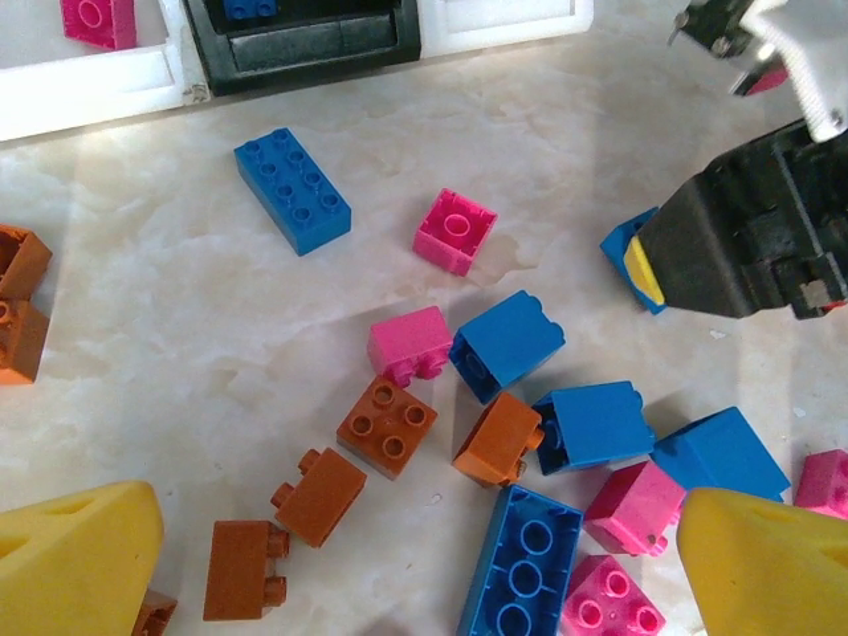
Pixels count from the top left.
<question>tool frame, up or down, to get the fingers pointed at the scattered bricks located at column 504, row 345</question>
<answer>down</answer>
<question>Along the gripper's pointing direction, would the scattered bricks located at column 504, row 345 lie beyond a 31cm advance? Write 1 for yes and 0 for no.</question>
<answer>0</answer>
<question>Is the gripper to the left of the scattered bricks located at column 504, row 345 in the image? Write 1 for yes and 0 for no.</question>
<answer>1</answer>
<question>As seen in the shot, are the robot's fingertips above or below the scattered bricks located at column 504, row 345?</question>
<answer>below</answer>
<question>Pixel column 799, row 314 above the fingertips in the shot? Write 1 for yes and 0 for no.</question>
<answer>1</answer>
